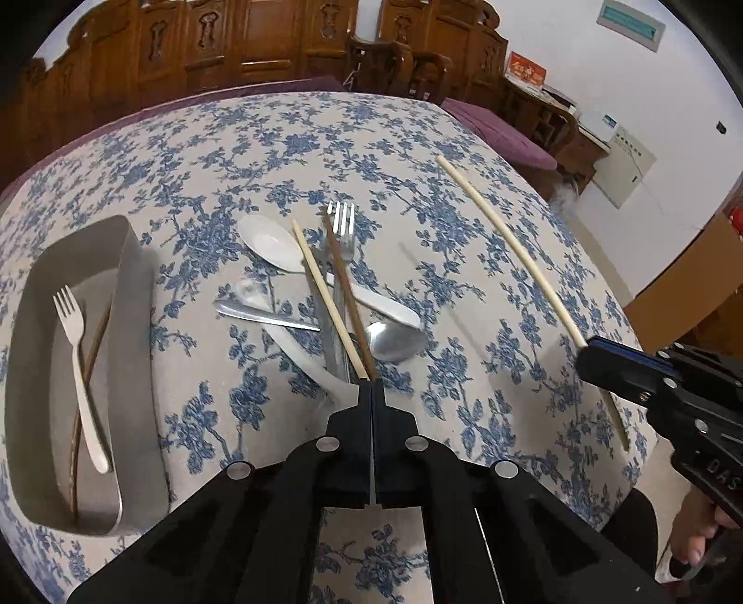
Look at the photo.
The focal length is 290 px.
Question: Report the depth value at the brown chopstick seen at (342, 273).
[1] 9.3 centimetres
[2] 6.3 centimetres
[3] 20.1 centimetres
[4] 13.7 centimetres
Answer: 3

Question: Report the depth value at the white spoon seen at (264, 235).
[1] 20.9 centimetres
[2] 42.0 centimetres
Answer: 1

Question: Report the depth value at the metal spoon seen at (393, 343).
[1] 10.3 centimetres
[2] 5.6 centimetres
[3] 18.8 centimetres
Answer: 3

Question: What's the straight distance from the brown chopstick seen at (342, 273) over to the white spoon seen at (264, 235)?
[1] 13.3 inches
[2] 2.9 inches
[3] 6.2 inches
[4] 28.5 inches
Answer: 2

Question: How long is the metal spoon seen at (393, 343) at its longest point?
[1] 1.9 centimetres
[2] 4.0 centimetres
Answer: 2

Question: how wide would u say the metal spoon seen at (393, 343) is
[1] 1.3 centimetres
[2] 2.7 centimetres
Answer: 2

